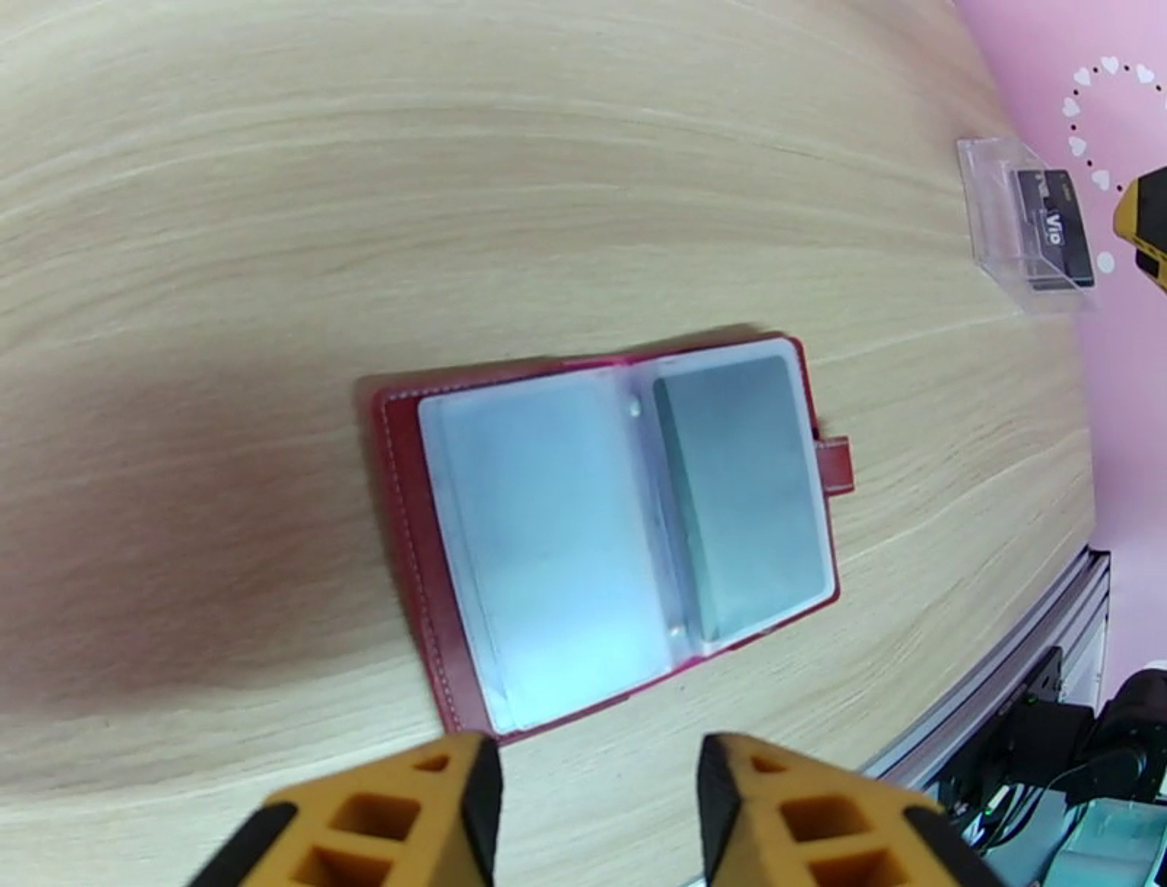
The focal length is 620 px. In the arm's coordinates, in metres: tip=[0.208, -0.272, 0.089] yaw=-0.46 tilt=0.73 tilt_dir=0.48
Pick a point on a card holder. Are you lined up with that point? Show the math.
Card holder: at (423, 584)
Where the gripper would land if it went straight down: (464, 660)
Error right in the image ≈ -0.010 m
Error up in the image ≈ 0.021 m
Image right, in the arm's axes = (cos(yaw), sin(yaw)) = (cos(-0.46), sin(-0.46)) = (0.896, -0.444)
Image up, in the arm's axes = (-sin(yaw), cos(yaw)) = (0.444, 0.896)
Move = error right × image right + error up × image up = -0.010 × (0.896, -0.444) + 0.021 × (0.444, 0.896) = (0.000, 0.023) m
Goal = tip + move = (0.208, -0.272) + (0.000, 0.023) = (0.208, -0.249) m
Length of the move = √(0.000² + 0.023²) = 0.023 m
Lined up (within 0.02 m)? 0.023 ≥ 0.02, so no
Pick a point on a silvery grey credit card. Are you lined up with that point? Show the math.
Silvery grey credit card: at (743, 489)
Where the gripper would land if it went straight down: (464, 660)
Error right in the image ≈ 0.090 m
Error up in the image ≈ 0.047 m
Image right, in the arm's axes = (cos(yaw), sin(yaw)) = (cos(-0.46), sin(-0.46)) = (0.896, -0.444)
Image up, in the arm's axes = (-sin(yaw), cos(yaw)) = (0.444, 0.896)
Move = error right × image right + error up × image up = 0.090 × (0.896, -0.444) + 0.047 × (0.444, 0.896) = (0.102, 0.002) m
Goal = tip + move = (0.208, -0.272) + (0.102, 0.002) = (0.310, -0.270) m
Length of the move = √(0.102² + 0.002²) = 0.102 m
Lined up (within 0.02 m)? 0.102 ≥ 0.02, so no
